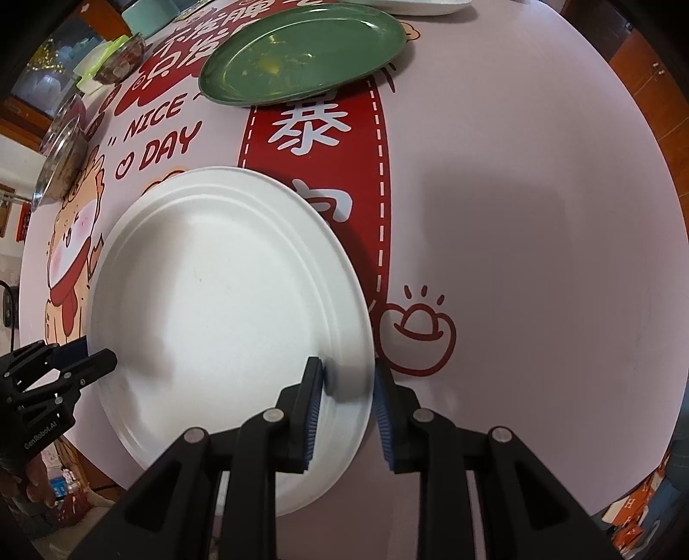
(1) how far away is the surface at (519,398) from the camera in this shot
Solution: I'd estimate 12.3 centimeters.
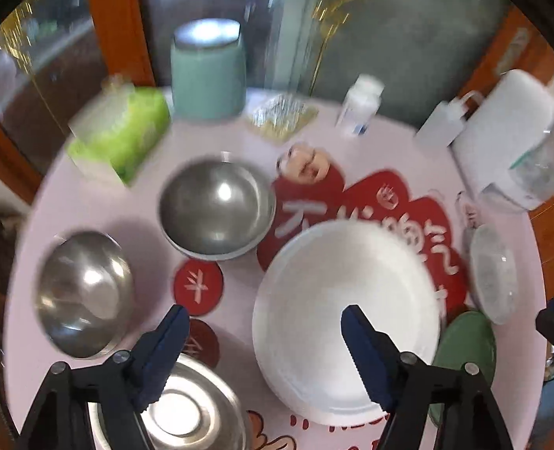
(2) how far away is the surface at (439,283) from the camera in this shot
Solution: I'd estimate 27.9 centimeters.
